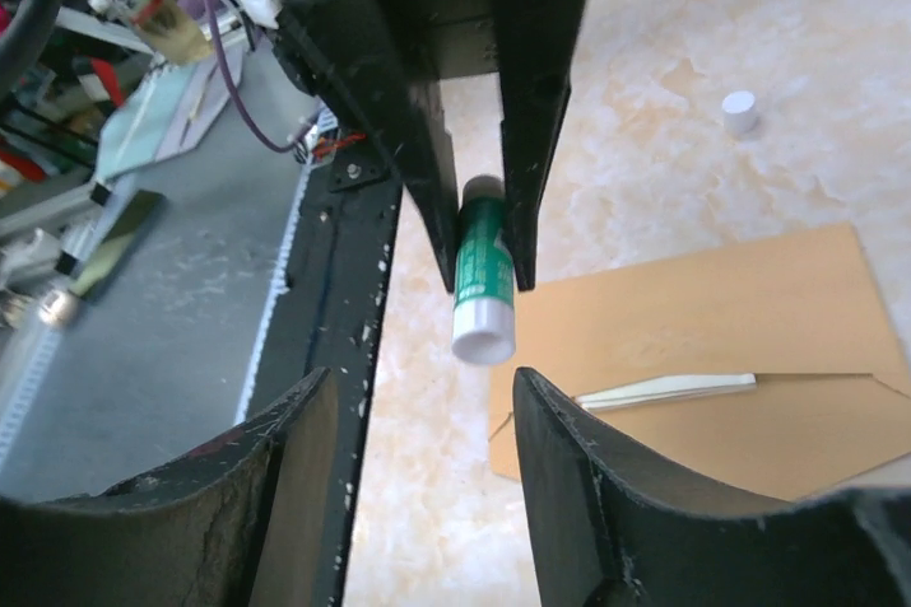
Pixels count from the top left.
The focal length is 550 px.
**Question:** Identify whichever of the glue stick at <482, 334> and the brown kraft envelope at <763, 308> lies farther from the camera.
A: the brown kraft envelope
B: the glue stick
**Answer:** A

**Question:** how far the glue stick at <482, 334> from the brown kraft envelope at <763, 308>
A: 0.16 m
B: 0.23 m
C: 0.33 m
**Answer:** B

